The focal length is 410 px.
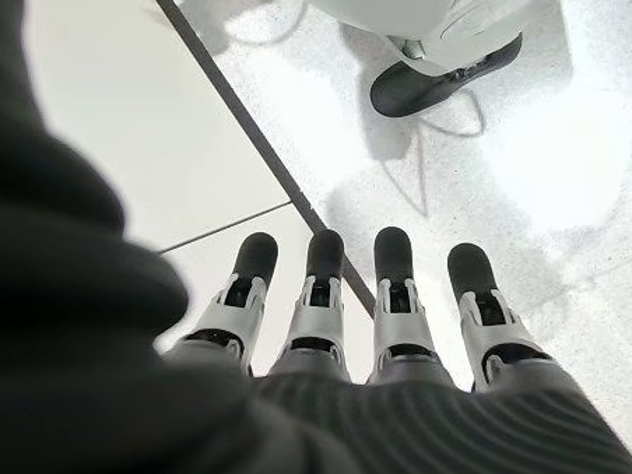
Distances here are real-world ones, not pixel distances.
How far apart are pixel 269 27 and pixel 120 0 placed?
0.598 ft

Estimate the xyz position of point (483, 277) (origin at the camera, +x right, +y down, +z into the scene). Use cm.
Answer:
(4.9, 1.2, 12.0)

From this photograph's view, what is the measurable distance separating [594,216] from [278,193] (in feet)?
1.247

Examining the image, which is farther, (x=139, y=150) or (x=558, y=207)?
(x=558, y=207)

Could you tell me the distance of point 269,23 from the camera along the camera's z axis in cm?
57.7

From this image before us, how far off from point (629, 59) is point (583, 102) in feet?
0.190

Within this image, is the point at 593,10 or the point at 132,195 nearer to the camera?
the point at 132,195

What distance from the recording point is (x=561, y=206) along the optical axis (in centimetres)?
50.0

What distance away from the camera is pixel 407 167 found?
0.553m

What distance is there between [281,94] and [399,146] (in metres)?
0.180

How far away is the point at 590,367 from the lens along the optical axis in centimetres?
52.4

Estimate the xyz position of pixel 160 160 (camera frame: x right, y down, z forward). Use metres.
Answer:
(-0.144, -0.071, 0.393)

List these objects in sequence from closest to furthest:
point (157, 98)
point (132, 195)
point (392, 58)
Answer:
point (132, 195) < point (157, 98) < point (392, 58)

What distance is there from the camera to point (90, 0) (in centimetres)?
44.6

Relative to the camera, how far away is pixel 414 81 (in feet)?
1.626

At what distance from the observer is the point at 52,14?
387 mm

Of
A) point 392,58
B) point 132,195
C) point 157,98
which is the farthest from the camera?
point 392,58

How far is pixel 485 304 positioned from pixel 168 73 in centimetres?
47.8

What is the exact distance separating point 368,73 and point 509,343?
1.677 ft

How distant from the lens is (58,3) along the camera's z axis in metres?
0.401

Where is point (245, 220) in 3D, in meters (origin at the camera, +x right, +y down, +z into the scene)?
(-0.075, -0.018, 0.445)

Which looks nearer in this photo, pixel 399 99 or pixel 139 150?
pixel 139 150

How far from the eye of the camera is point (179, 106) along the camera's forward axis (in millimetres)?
466
